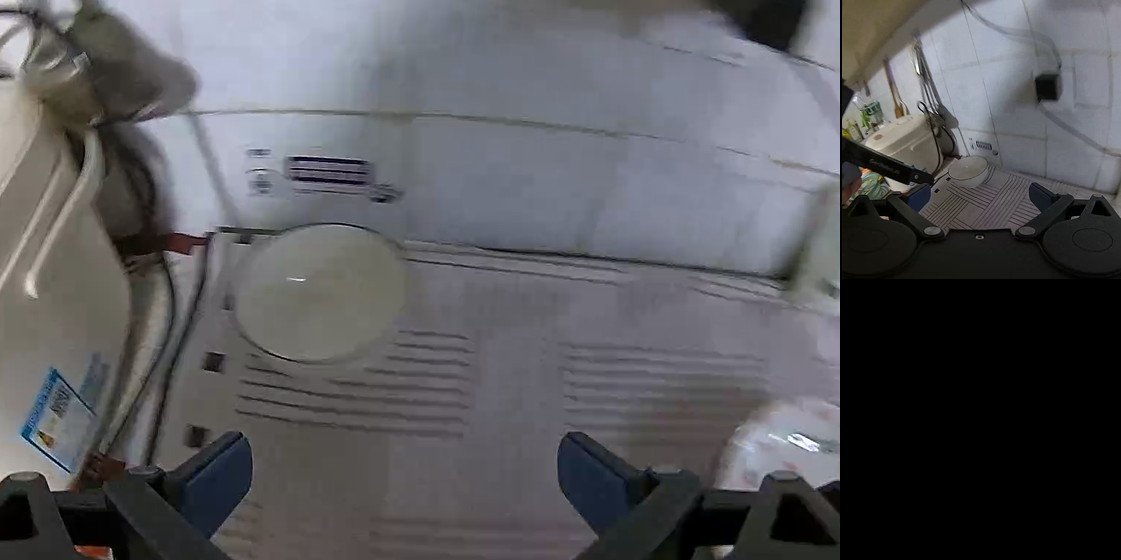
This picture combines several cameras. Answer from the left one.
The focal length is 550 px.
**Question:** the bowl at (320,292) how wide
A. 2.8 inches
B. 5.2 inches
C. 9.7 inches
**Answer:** B.

